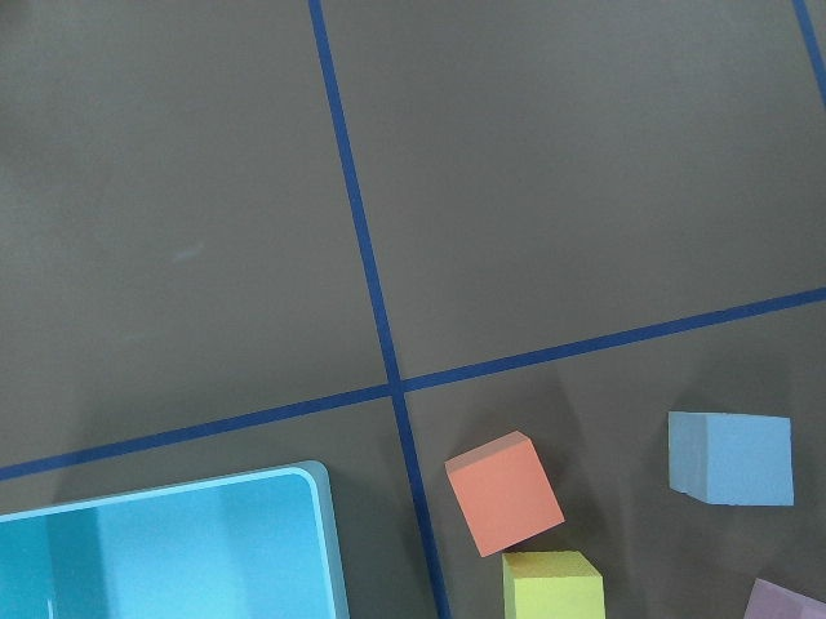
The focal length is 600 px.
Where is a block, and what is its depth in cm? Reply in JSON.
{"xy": [500, 482], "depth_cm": 40.9}
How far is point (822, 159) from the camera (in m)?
0.491
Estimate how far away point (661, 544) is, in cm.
46.3
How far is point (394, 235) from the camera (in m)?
0.486
